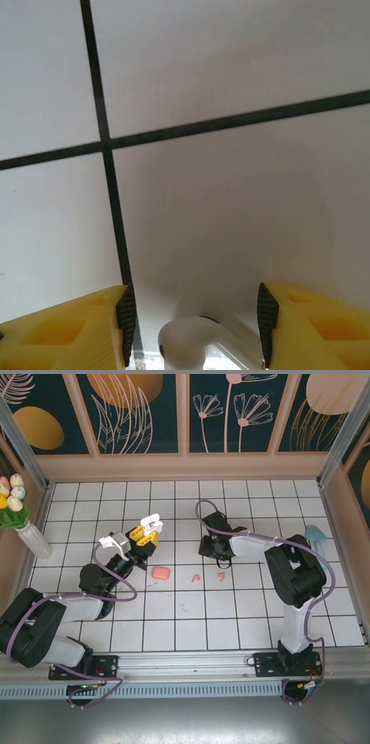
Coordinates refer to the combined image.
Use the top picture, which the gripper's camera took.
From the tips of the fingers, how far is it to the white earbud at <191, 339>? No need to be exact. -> 1 cm
